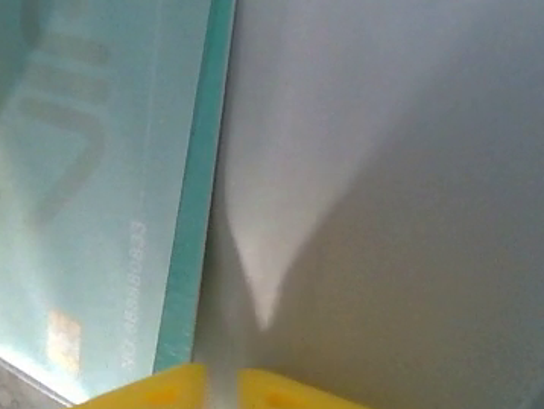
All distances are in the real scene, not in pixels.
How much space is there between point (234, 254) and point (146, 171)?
0.021 metres

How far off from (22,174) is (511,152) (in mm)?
78

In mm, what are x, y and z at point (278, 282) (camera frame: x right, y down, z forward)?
(1, 12, 99)

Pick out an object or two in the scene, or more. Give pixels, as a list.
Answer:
- clear sleeve (417,178)

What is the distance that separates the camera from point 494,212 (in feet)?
0.263

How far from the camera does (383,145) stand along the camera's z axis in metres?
0.085

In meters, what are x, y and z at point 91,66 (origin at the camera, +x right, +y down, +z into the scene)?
(-0.028, -0.022, 0.090)

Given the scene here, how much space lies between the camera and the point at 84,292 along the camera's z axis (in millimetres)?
103

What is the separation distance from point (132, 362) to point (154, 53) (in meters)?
0.052

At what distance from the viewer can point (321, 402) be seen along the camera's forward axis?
7.9cm

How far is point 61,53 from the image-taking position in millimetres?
92

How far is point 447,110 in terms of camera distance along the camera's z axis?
0.080 m

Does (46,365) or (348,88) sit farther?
(46,365)

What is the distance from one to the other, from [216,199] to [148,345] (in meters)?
0.027

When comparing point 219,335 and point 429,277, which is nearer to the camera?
point 429,277

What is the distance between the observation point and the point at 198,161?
0.293 ft

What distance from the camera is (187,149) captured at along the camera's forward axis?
8.9 cm
